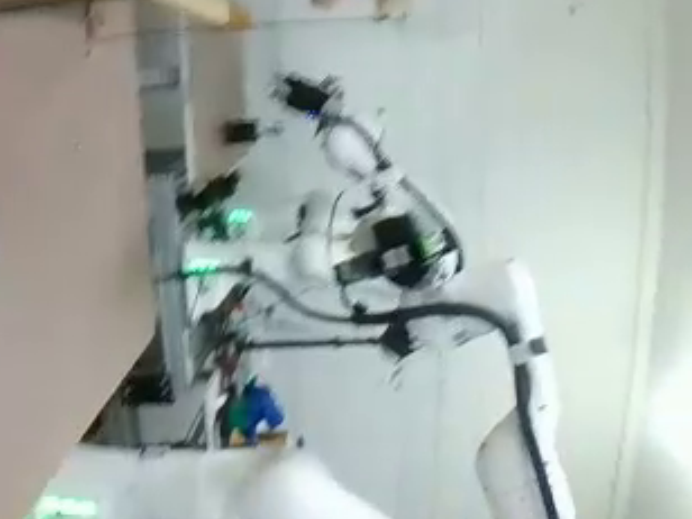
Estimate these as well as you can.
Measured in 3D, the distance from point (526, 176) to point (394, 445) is 1.40m.
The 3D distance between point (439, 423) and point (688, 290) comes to 1.32m.
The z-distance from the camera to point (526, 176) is 3.65m.
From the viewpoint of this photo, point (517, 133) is 3.62m away.
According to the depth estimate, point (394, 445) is 3.79m from the camera.
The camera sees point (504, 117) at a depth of 3.61m.
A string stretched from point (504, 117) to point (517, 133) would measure 0.09m.
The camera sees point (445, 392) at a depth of 3.76m.
